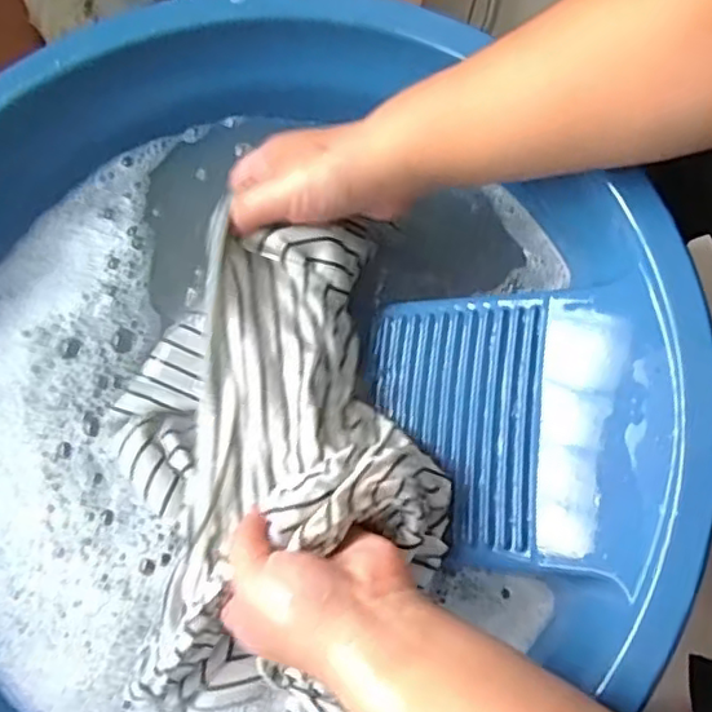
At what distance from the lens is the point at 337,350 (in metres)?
0.448

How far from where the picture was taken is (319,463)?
401 millimetres

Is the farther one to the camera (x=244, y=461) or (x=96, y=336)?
(x=96, y=336)

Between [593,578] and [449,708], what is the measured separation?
109 mm

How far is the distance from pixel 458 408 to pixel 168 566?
0.190 m

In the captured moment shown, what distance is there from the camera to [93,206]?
52.5cm

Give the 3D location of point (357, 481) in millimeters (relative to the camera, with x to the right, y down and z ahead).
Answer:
(4, 62, 376)

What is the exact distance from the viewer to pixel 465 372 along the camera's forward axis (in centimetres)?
43.6

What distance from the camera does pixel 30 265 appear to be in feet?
1.732

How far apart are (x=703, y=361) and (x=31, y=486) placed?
0.396 metres

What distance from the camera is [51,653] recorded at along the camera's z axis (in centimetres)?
46.0

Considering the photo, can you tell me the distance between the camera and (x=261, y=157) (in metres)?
0.446

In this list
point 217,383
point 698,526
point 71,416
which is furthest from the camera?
point 71,416

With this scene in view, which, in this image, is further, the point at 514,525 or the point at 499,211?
the point at 499,211

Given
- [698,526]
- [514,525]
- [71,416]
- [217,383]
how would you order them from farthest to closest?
[71,416]
[217,383]
[514,525]
[698,526]

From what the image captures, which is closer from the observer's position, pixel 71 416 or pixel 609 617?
pixel 609 617

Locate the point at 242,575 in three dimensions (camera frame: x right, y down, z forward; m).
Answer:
(-0.048, 0.100, 0.356)

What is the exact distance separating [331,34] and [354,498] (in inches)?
10.96

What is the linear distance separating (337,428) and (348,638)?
0.125m

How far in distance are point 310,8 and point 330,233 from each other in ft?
0.444

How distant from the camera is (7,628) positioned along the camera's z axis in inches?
18.40

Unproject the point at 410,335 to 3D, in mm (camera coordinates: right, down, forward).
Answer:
(37, -13, 461)

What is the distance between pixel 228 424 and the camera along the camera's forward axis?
43.4 centimetres
